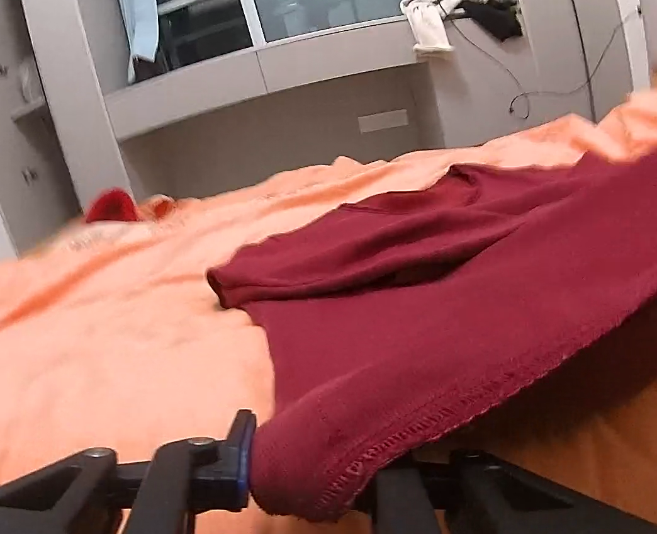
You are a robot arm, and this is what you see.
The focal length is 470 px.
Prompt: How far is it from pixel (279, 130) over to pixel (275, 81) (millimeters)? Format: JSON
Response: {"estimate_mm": 555}

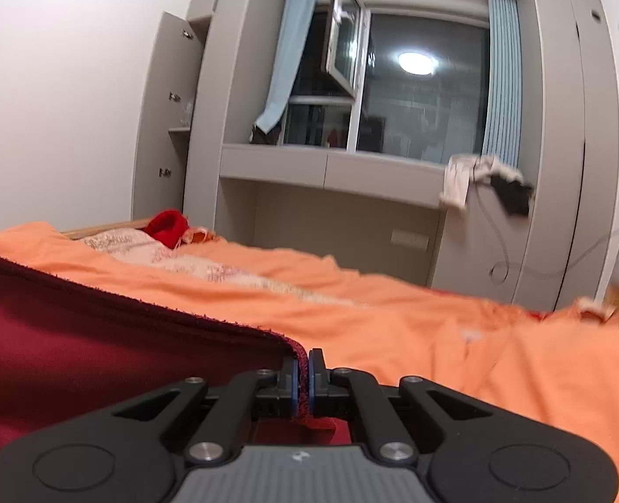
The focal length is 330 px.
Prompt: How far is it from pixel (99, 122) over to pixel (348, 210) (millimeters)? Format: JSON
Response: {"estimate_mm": 1749}

